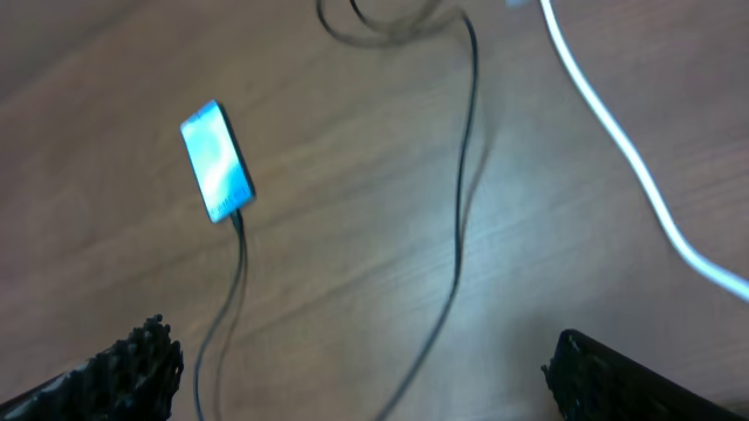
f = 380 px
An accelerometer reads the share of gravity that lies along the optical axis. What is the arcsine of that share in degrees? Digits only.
68
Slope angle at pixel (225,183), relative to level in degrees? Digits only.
1
